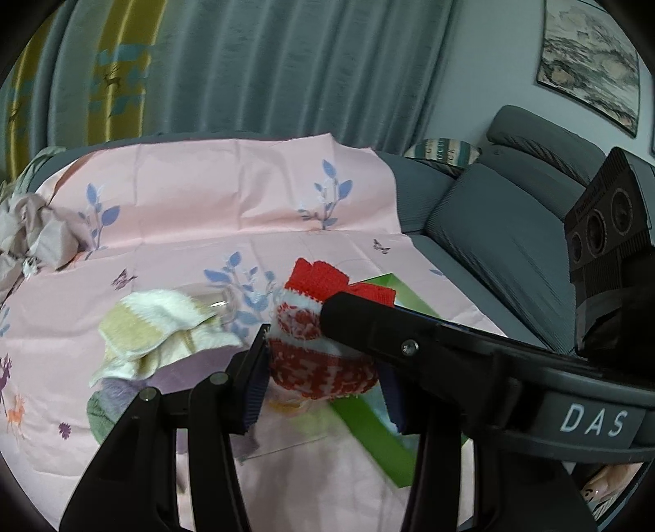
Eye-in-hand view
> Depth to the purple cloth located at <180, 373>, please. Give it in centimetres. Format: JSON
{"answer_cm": 20.7}
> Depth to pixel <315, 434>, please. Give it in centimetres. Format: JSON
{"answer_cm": 24.6}
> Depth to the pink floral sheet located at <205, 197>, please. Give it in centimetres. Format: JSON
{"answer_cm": 49.3}
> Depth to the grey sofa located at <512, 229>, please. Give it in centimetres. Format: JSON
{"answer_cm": 62.2}
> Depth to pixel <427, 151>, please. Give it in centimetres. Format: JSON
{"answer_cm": 93.5}
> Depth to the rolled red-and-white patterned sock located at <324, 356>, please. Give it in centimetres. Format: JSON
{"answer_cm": 9.6}
